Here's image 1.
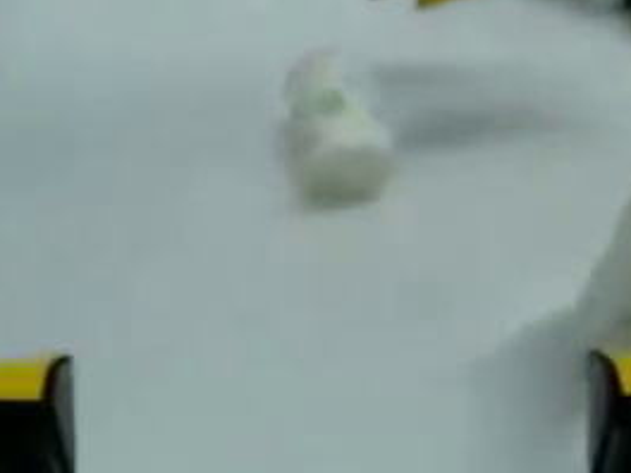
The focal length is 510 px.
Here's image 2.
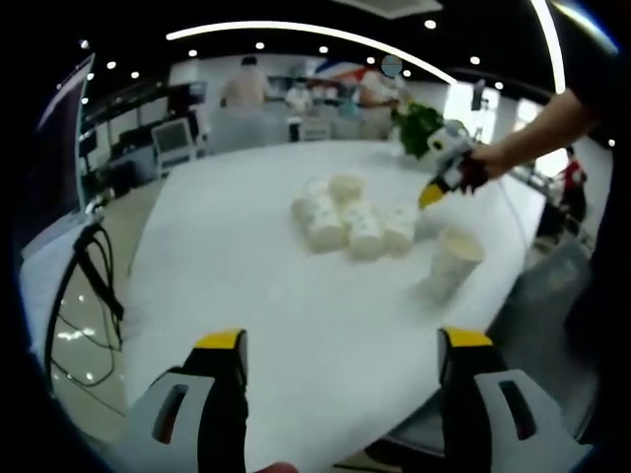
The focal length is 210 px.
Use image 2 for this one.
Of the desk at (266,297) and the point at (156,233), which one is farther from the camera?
The point at (156,233).

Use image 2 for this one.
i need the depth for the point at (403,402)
Around 6.4 in.

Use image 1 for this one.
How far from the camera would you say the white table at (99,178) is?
Around 12.1 in.

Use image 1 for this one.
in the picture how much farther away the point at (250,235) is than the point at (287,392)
Around 2.4 in.

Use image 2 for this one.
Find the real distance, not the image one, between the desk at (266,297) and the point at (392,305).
Around 6.7 in.

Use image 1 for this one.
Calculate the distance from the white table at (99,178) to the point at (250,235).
Around 4.2 in.

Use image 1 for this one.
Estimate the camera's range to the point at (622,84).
Around 21.0 in.

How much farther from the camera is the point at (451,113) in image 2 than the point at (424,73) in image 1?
142.7 in.

